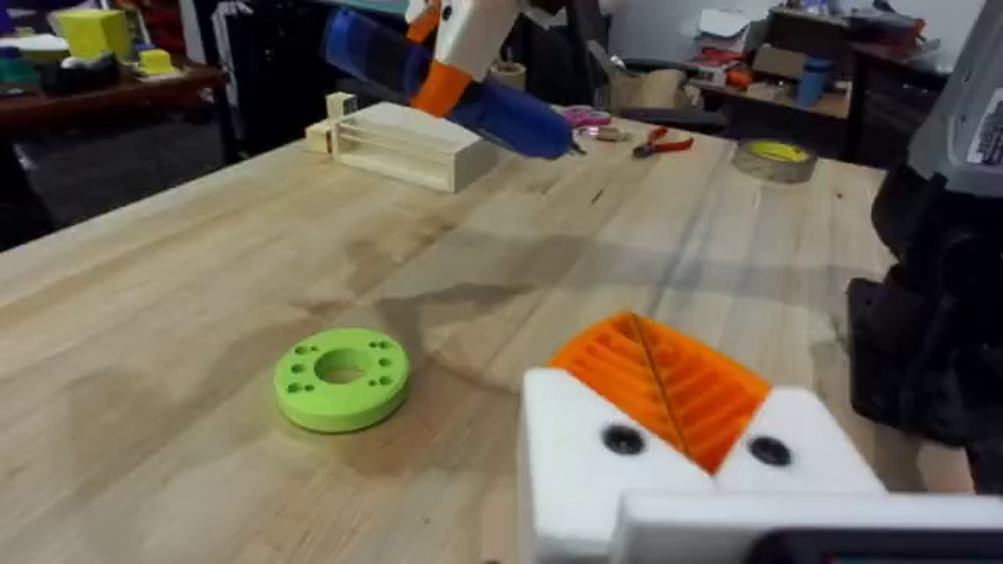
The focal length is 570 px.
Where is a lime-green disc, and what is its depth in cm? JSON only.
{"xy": [339, 381], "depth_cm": 39.7}
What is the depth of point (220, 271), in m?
0.512
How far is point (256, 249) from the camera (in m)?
0.547
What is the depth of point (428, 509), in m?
0.322
